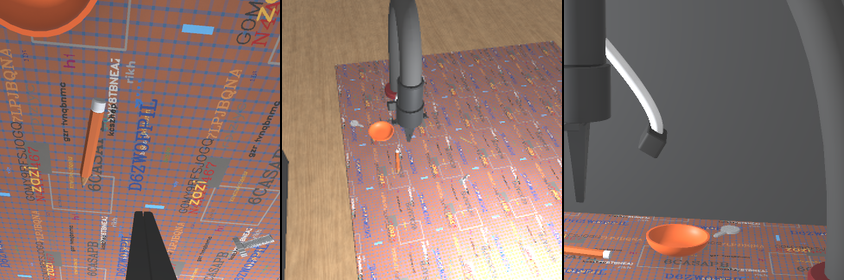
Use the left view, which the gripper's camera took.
### Up or down relative to the camera picture to get the arm pointing at the bolt at pixel (251, 243)?
down

### How would you describe where the pencil at pixel (91, 138) is, relative to the fingers, on all three gripper axes?
35 mm left; 0 mm up; 74 mm forward

### Gripper needs to go left or right to reach the bolt at pixel (251, 243)?
right

### Tell me how much farther the gripper must advance to line up with the bolt at pixel (251, 243).
70 mm

